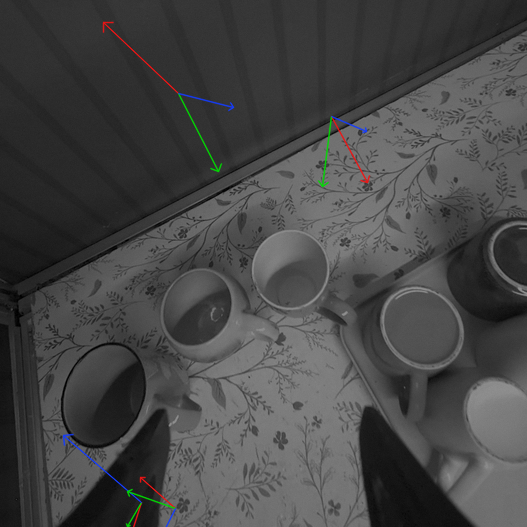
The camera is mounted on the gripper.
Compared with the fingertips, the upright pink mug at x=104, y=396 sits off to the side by 17 centimeters to the left.
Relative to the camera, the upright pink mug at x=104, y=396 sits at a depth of 35 centimeters.
